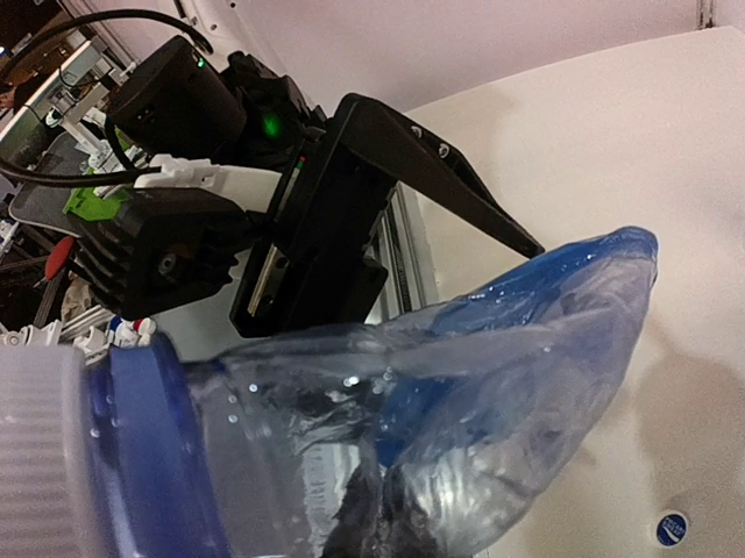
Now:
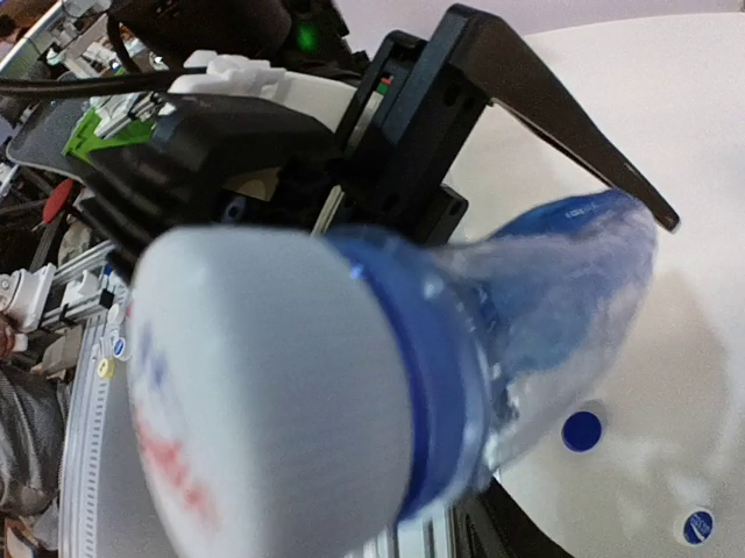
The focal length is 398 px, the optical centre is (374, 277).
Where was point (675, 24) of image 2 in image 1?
[631, 53]
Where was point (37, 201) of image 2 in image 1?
[39, 258]
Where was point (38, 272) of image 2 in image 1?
[46, 328]
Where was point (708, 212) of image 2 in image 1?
[664, 233]
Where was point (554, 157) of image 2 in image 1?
[516, 199]
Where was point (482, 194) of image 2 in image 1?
[451, 240]
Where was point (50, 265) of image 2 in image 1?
[57, 321]
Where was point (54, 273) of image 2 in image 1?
[61, 329]
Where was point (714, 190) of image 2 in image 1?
[669, 211]
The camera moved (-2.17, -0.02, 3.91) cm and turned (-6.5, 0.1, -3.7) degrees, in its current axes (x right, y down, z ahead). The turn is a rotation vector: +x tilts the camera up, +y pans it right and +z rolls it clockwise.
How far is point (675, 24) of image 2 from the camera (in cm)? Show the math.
Same point in image 1: (631, 53)
Lens distortion: too large to triangulate
Estimated depth ≈ 39.7 cm
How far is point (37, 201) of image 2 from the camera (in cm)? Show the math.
Same point in image 1: (39, 258)
Lens distortion: too large to triangulate
Estimated depth ≈ 250.3 cm
